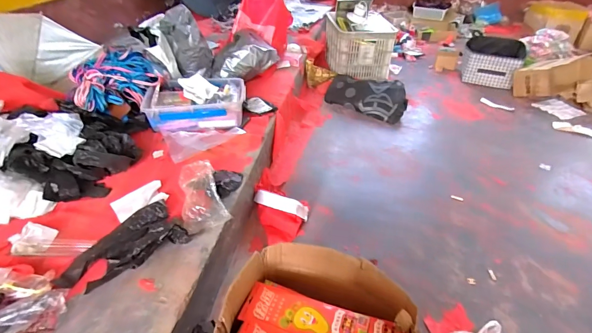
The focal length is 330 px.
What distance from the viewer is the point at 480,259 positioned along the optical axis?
102.6cm

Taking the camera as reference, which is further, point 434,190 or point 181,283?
point 434,190

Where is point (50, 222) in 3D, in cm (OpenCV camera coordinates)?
(-66.2, 15.0, 88.4)

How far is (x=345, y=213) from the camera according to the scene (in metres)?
1.17

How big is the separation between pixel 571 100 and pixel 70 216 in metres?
2.37

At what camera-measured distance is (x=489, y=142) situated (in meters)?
1.57

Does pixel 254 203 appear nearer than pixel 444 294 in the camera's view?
No

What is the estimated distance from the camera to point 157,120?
49.00 inches

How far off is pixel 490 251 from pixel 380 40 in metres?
1.44

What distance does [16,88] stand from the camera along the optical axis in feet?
4.07

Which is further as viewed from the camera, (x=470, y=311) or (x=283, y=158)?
(x=283, y=158)

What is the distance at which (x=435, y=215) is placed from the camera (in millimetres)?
1178

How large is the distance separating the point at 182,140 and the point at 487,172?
1.25m

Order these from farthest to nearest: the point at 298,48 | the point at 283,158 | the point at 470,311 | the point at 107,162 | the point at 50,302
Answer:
the point at 298,48 → the point at 283,158 → the point at 107,162 → the point at 470,311 → the point at 50,302

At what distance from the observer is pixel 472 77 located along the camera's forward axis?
80.60 inches

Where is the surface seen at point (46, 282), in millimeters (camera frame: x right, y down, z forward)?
(-548, 256, 721)

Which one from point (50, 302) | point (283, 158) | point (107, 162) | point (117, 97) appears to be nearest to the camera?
point (50, 302)

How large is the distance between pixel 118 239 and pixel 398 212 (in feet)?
2.90

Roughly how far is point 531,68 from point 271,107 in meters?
1.55

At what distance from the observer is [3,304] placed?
68.0cm

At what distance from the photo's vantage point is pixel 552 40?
2176 mm

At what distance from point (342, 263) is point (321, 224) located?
412mm

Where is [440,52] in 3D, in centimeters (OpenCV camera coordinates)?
(102.2, -80.1, 231.1)
